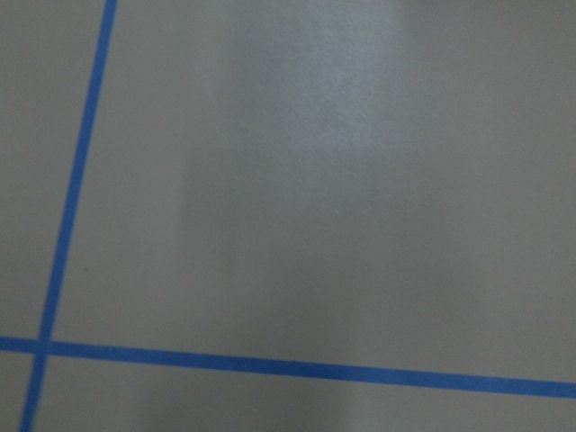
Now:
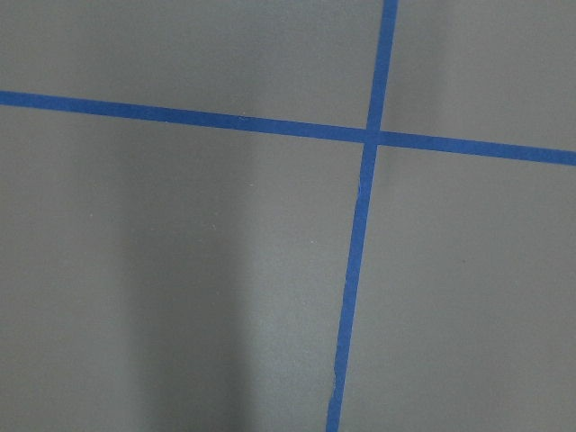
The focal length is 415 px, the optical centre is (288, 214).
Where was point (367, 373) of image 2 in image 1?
out of view
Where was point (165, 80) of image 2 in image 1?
[416, 342]
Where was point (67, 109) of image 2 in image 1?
[313, 378]
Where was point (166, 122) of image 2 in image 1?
[421, 388]
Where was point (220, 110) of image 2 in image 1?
[478, 371]
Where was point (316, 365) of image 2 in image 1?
out of view
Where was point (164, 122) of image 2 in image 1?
[418, 388]
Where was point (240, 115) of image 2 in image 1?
[501, 376]
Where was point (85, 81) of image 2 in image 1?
[332, 347]
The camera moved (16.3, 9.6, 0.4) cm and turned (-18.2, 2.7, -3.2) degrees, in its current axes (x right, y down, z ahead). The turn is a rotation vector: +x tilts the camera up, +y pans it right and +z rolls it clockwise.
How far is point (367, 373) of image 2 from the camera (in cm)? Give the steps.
Match in image 1: out of view, so can't triangulate
Depth by eye ≈ 33.7 cm
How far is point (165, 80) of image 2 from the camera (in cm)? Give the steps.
Match in image 1: (416, 342)
Lens distortion: small
Corrected for the turn = (416, 342) rotated by (18.2, -2.7, 3.2) degrees = (386, 212)
Shift in x = 386 − 165 = 221 px
Pixels from centre = 386 − 288 = 98 px
Depth = (focal length × move right − pixels from centre × move ahead) / shift = (415 × 16.3 − 98 × 0.4) / 221 = (6764.5 − 39.2) / 221 = 6725.3 / 221 = 30.4 cm
